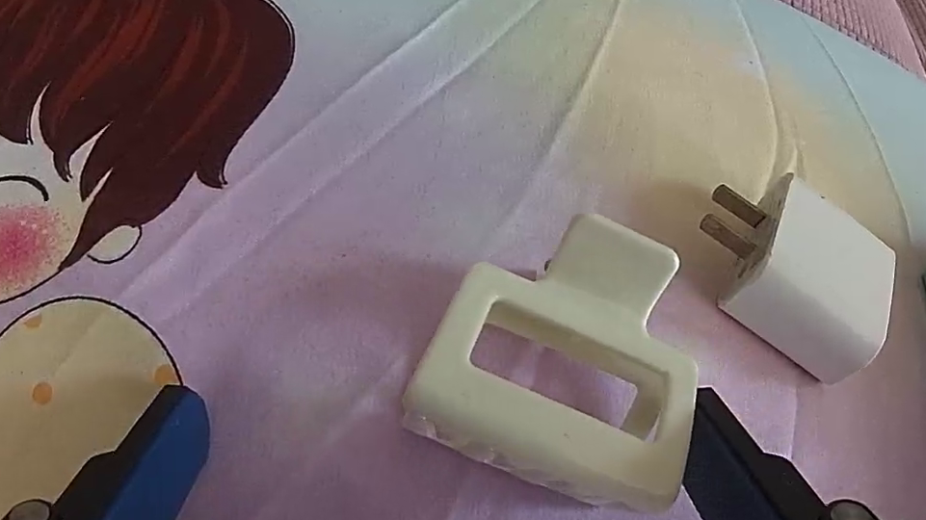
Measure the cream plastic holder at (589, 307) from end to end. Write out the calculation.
Physical size ≈ 5.1 cm
Edges: (526, 480), (628, 229)
Size in the image = sqrt((628 - 526)^2 + (480 - 229)^2) = 271 px
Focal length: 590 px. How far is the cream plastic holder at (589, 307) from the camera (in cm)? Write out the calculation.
Depth = focal length * physical size / size in the image = 590 * 5.1 / 271 = 11.1 cm
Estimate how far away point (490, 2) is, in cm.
18.5
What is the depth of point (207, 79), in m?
0.151
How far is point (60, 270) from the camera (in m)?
0.120
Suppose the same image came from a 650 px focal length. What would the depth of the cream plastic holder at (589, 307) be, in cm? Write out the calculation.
Depth = focal length * physical size / size in the image = 650 * 5.1 / 271 = 12.2 cm
